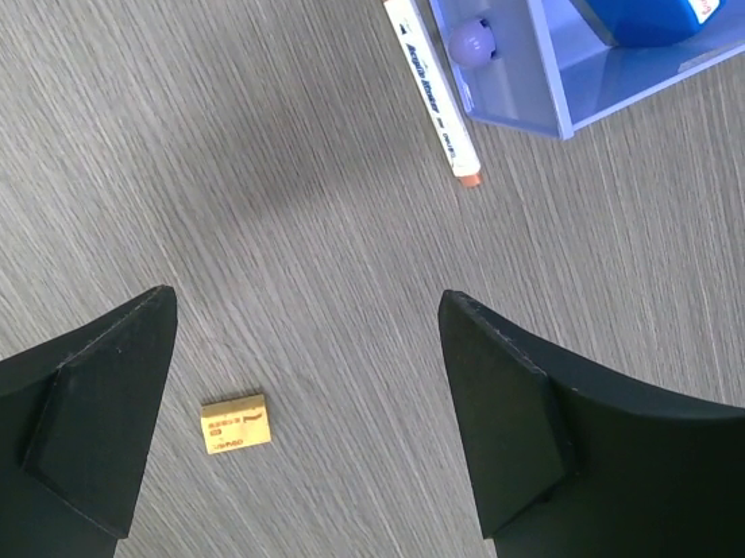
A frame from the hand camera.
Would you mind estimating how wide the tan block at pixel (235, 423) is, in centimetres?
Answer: approximately 3.2 cm
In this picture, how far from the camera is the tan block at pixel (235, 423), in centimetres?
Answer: approximately 26.1 cm
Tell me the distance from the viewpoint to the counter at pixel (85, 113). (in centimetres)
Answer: approximately 22.2 cm
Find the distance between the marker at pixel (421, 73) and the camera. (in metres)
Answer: approximately 0.233 m
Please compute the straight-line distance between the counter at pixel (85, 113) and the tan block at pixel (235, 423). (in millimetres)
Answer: approximately 161 mm
